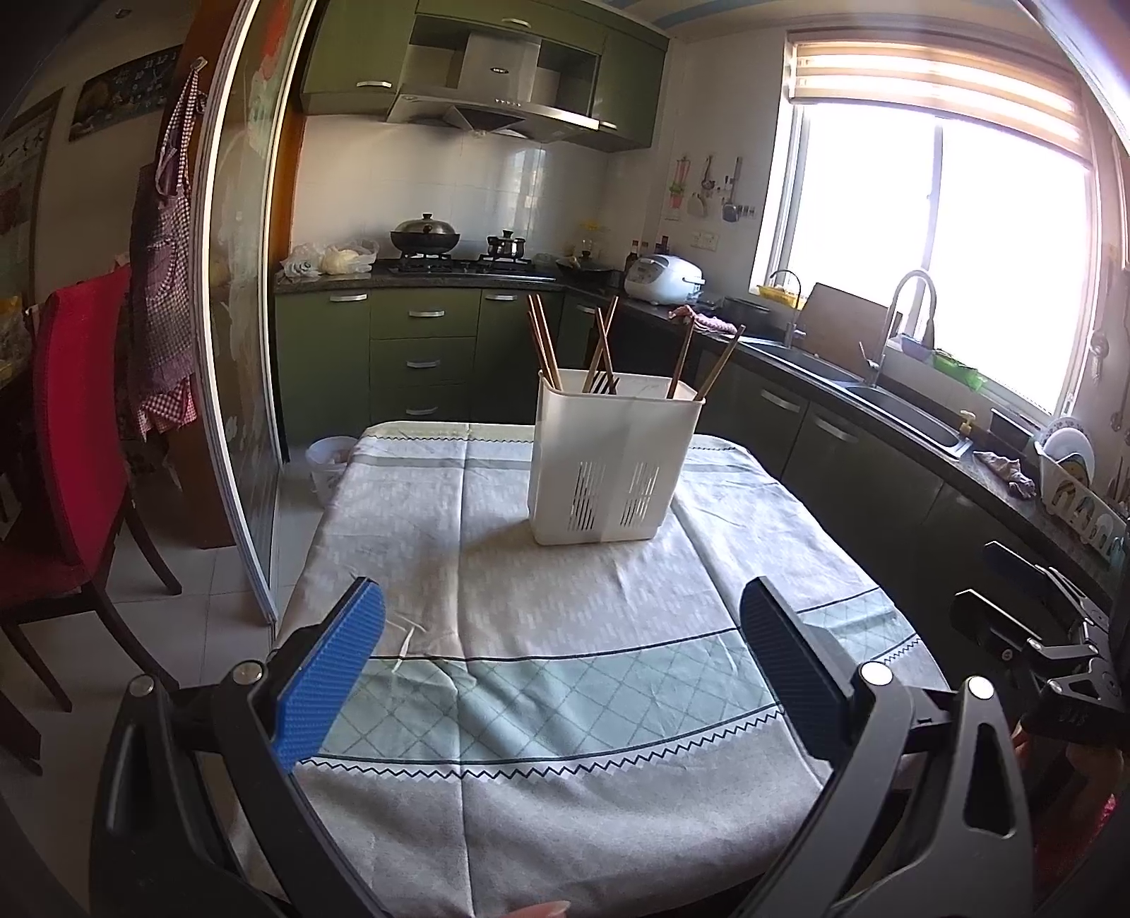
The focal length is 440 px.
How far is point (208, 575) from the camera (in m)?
1.030
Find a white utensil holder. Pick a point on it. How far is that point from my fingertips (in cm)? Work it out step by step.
Where the fingertips would meet: pixel (560, 576), depth ≈ 13.1 cm
White utensil holder: pixel (609, 457), depth ≈ 37.4 cm
Ahead = object depth - fingertip depth = 37.4 - 13.1 = 24.3 cm
Right of the fingertips ≈ 4.2 cm
Down from the fingertips ≈ -4.0 cm
Distance = √(ahead² + right² + down²) = √(24.3² + 4.2² + (-4.0)²) = 25.0 cm
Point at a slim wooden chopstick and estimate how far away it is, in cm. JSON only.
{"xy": [700, 396], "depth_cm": 37.1}
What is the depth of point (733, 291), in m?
1.705
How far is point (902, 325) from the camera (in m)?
1.130
